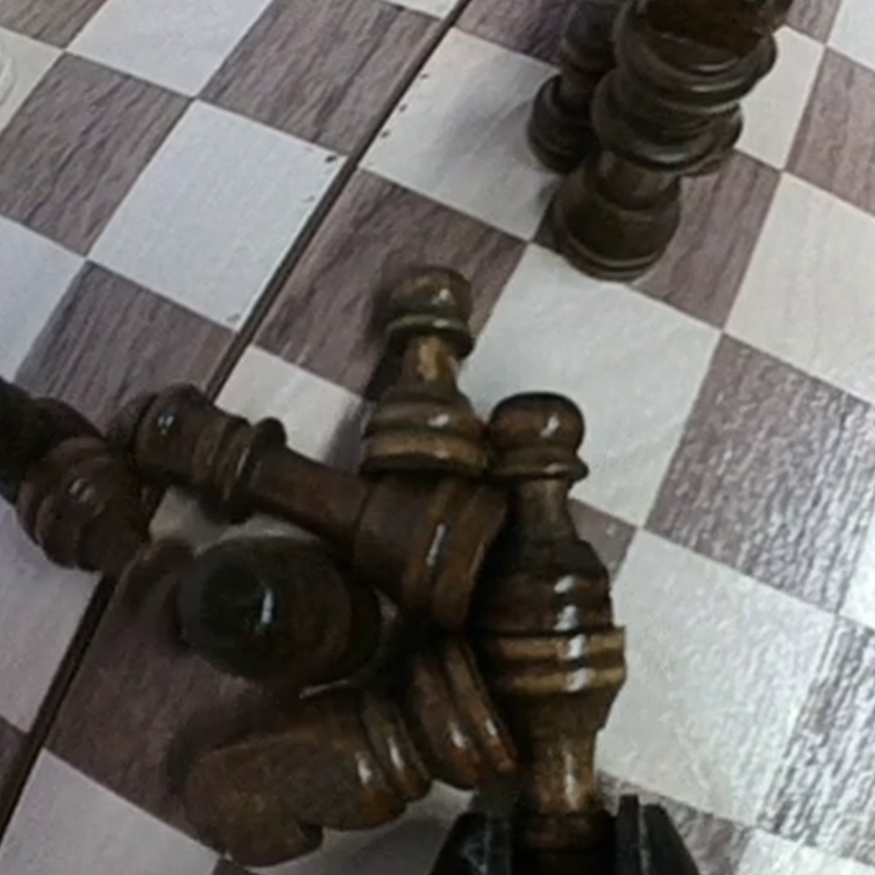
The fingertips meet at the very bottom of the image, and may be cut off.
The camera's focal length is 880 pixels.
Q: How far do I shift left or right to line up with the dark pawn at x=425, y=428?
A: left: 1.5 centimetres
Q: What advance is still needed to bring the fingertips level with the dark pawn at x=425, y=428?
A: approximately 2.3 centimetres
